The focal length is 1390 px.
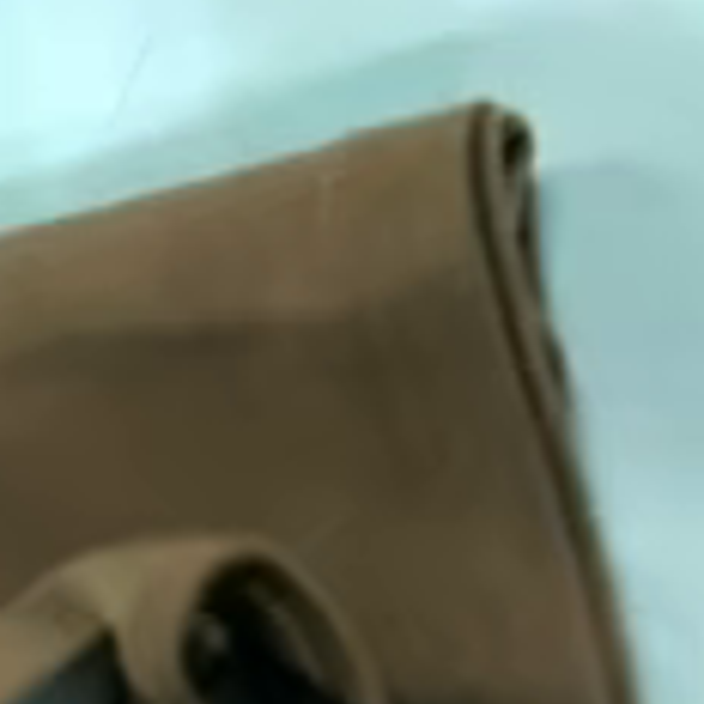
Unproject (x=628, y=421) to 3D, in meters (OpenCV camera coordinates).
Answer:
(0.035, 0.009, 0.186)

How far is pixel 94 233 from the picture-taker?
211mm

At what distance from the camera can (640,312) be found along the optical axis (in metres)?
0.182

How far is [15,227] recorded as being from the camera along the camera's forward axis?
23.8 centimetres

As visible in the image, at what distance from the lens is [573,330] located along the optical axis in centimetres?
18.7

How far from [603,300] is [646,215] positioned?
12 mm

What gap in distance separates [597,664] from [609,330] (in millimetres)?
44

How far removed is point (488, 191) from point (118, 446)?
0.073 meters

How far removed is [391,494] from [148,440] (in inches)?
1.60

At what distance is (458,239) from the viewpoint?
0.182m

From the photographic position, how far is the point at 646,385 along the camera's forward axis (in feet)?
0.602

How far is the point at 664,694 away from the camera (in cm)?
18.9

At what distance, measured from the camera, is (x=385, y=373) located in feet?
0.628

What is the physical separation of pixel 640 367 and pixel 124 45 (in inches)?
3.71

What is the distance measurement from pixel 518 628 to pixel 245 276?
0.061 meters

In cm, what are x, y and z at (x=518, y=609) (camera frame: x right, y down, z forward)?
(2.2, 3.5, 19.0)

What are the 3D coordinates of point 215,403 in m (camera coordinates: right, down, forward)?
(-0.020, 0.008, 0.205)

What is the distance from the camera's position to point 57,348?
0.706 feet
